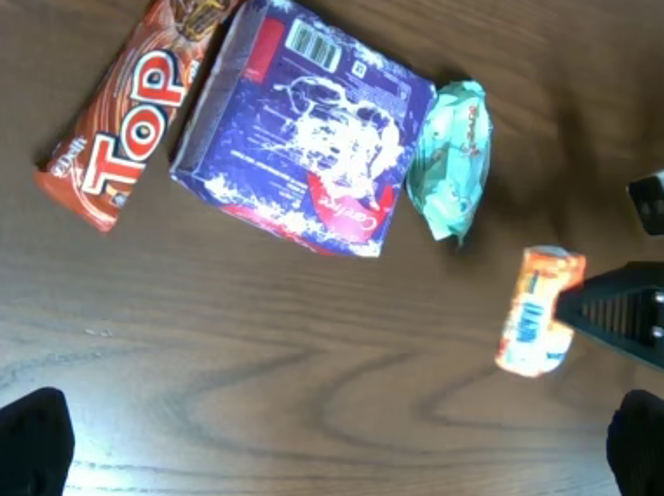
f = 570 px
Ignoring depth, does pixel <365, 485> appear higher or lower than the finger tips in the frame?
lower
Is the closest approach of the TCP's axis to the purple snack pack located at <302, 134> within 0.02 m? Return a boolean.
false
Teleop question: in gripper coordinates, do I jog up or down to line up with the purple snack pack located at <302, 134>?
down
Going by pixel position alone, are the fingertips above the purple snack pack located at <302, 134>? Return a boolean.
false
